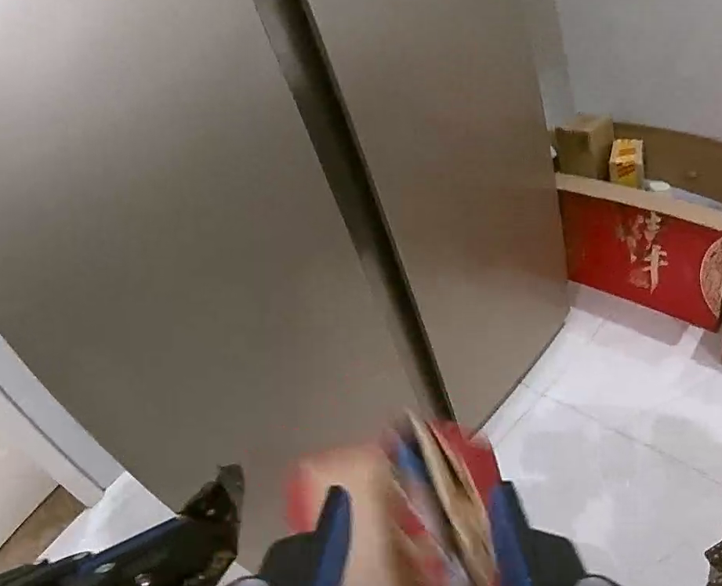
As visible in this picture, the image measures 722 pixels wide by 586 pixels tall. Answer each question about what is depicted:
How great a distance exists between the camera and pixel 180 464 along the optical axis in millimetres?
563

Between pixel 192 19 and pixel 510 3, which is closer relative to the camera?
pixel 192 19

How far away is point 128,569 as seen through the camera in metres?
0.123

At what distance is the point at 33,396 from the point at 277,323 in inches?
38.23

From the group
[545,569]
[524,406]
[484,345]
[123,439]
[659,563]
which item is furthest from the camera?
[524,406]

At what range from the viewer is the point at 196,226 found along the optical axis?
508 millimetres

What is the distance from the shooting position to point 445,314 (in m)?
0.805

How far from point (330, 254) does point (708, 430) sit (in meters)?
0.810

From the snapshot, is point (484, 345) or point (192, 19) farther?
point (484, 345)

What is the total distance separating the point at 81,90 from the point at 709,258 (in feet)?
3.716

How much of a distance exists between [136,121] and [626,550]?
0.948 m

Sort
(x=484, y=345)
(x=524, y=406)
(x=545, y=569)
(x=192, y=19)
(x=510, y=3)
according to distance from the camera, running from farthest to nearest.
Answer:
(x=524, y=406)
(x=484, y=345)
(x=510, y=3)
(x=192, y=19)
(x=545, y=569)

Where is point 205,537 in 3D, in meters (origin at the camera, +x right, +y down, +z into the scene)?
(-0.061, 0.088, 0.157)

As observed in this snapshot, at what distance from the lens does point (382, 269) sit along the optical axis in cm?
72.4

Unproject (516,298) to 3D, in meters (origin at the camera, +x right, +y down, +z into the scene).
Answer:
(0.311, 0.007, 0.942)

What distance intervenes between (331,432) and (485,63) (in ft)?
2.101

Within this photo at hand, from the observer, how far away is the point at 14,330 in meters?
0.405

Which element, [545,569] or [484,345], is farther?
[484,345]

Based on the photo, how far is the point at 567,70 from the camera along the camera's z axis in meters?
1.125

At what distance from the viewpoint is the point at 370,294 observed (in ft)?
2.272

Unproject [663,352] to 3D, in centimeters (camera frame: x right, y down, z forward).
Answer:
(70.0, 11.5, 96.0)

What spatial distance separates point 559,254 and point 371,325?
1.798ft

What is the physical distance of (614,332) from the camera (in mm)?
1060
